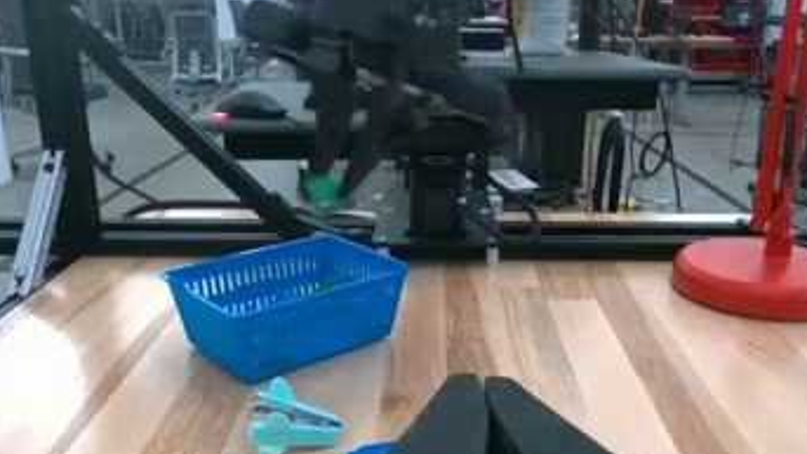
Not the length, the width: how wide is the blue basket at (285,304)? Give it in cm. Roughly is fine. Around 16 cm
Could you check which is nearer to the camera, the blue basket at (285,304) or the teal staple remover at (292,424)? The teal staple remover
